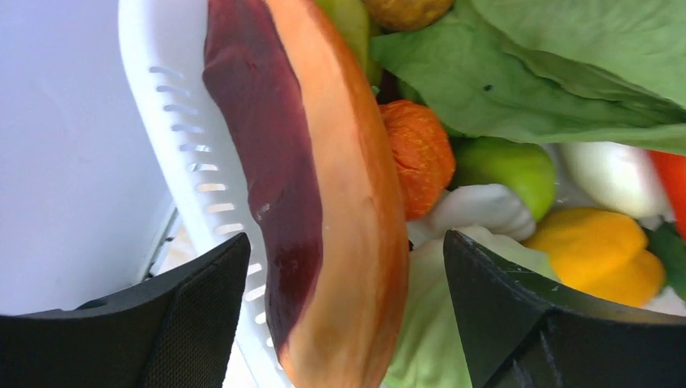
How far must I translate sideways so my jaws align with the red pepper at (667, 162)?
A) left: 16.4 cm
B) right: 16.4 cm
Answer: B) right: 16.4 cm
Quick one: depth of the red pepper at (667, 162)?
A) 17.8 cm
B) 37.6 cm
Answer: A) 17.8 cm
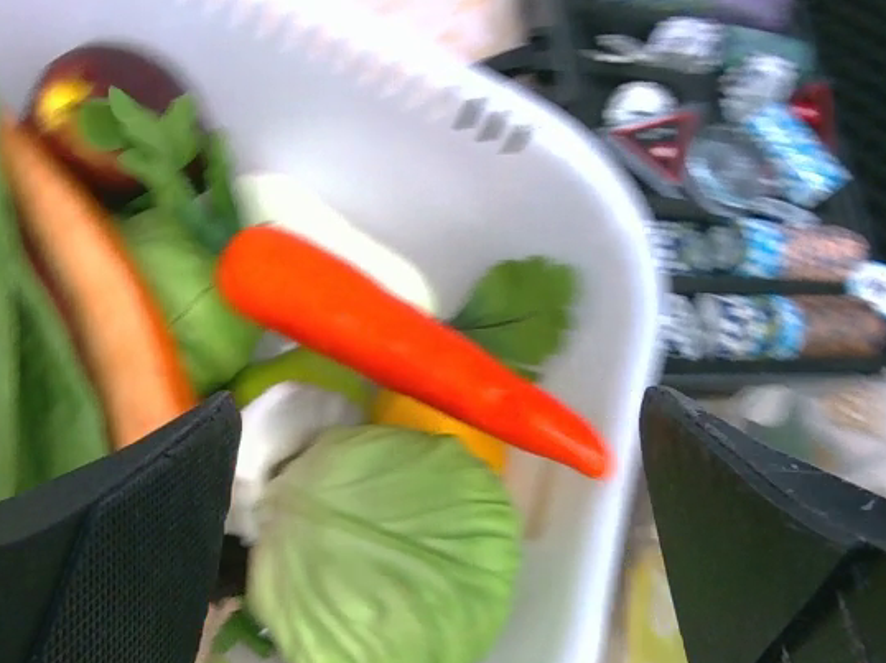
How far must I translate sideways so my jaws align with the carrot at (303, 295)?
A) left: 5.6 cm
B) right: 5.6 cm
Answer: A) left: 5.6 cm
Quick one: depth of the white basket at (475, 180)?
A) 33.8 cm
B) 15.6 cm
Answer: A) 33.8 cm
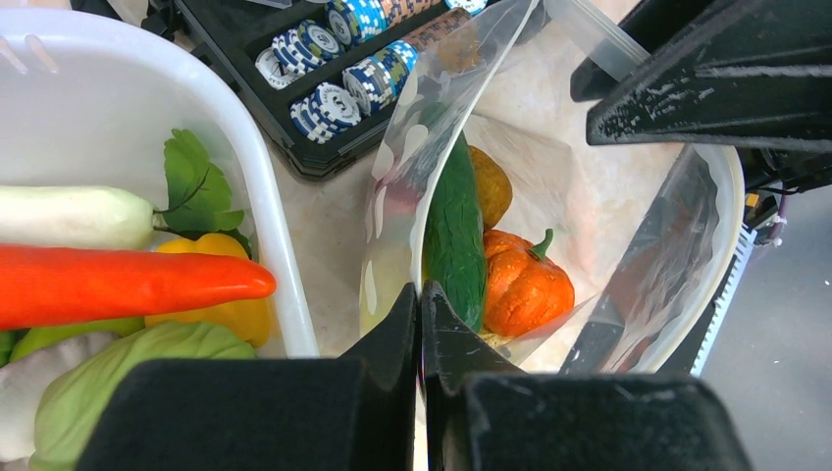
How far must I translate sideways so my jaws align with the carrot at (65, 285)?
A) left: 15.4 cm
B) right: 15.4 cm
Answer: A) left: 15.4 cm
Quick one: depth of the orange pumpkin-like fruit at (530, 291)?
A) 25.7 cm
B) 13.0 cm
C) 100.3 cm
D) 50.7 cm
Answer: A) 25.7 cm
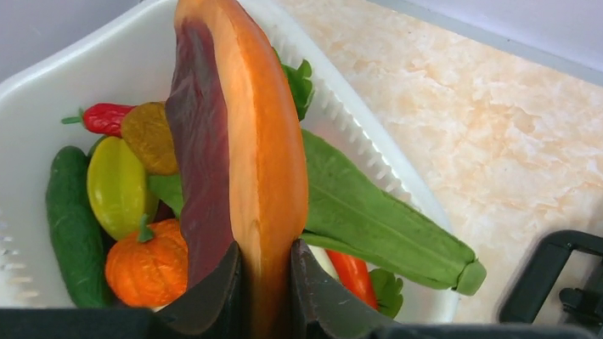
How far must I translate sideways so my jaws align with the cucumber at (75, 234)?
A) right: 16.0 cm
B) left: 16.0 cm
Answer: B) left: 16.0 cm
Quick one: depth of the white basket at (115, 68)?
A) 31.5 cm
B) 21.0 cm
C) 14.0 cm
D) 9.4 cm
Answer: A) 31.5 cm
